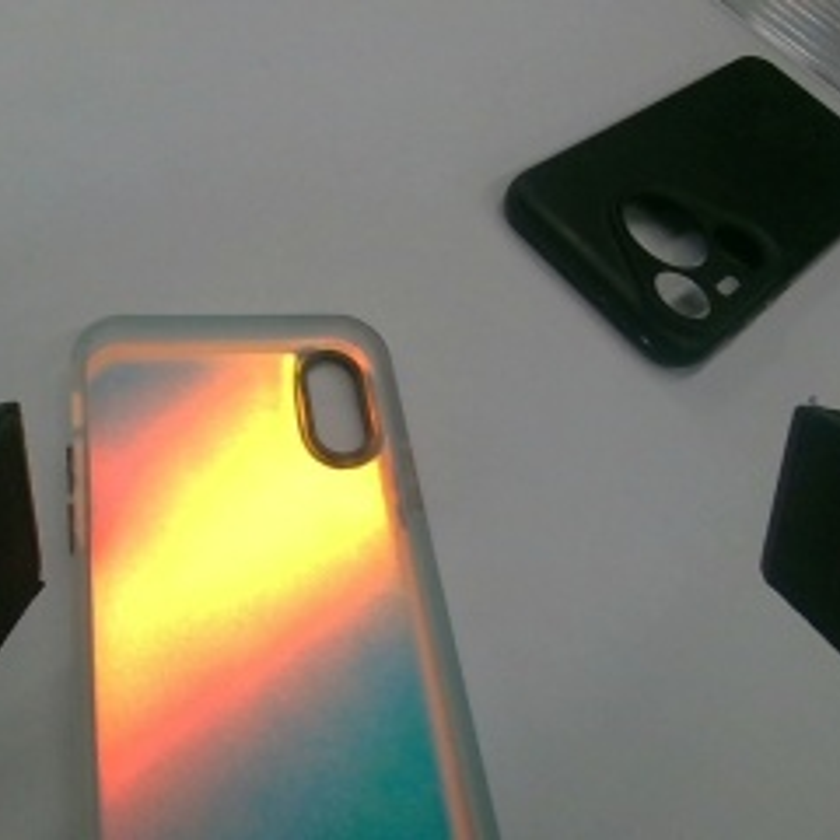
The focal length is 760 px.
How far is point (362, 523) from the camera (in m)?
0.17
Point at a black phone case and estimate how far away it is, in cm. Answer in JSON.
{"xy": [701, 197], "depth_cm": 24.5}
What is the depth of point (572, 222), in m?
0.23
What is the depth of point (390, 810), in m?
0.15
